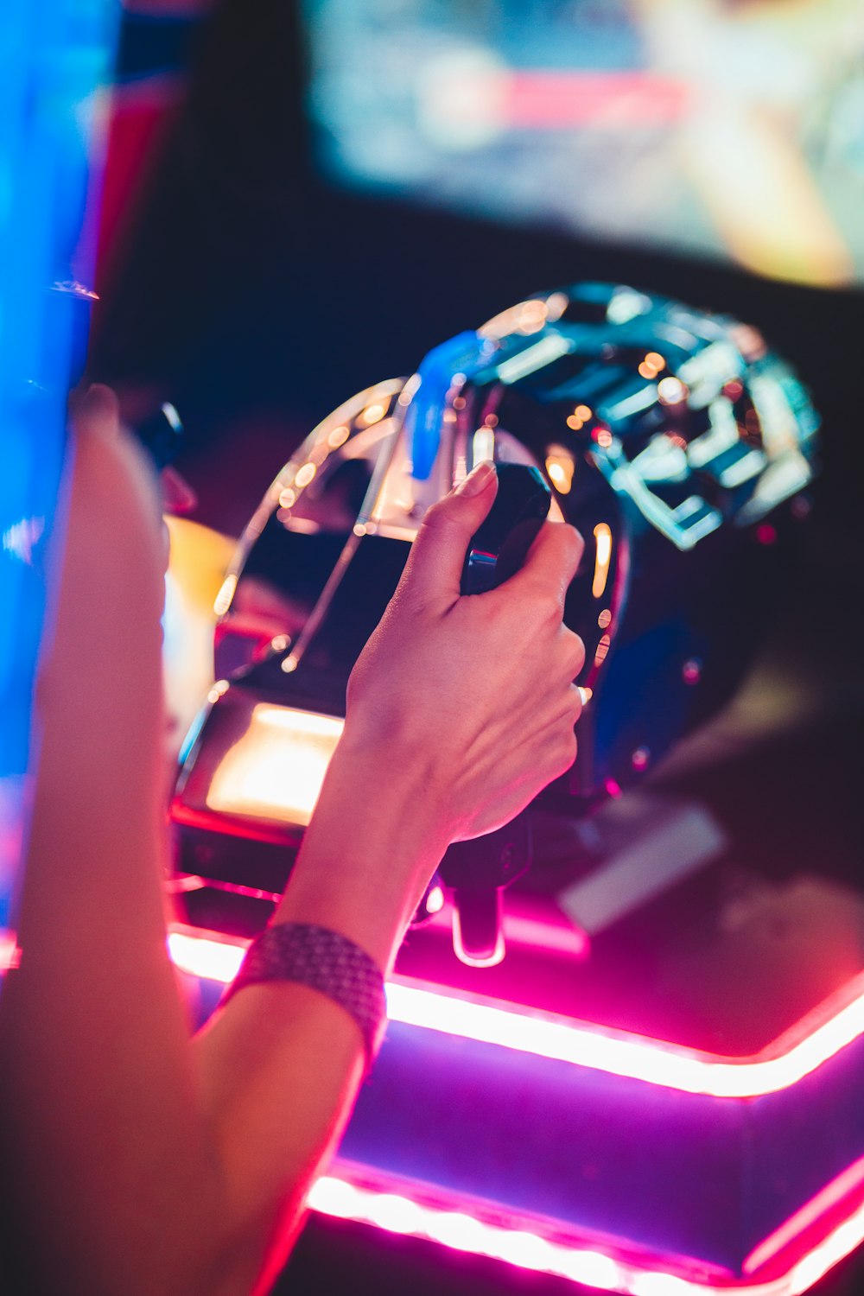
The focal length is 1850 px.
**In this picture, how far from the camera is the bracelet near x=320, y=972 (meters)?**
Approximately 0.717 meters

